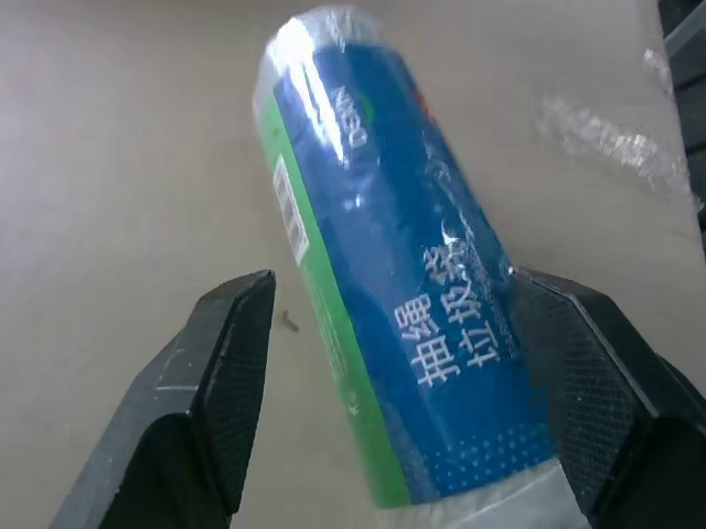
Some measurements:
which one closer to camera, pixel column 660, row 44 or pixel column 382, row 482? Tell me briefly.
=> Looks like pixel column 382, row 482.
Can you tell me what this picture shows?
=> A plastic-wrapped roll with a blue and green label and white Chinese writing lies on a beige surface between two black gripper jaws.
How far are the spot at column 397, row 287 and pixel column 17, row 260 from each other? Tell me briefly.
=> Close to 11.1 centimetres.
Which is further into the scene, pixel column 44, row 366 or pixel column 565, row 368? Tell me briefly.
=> The farther one is pixel column 44, row 366.
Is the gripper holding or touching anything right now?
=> The right jaw looks to be right up against the wrapped roll, but it isn't clear whether the gripper has a hold on it.
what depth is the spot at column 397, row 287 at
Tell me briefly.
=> Somewhere near 10.1 centimetres.
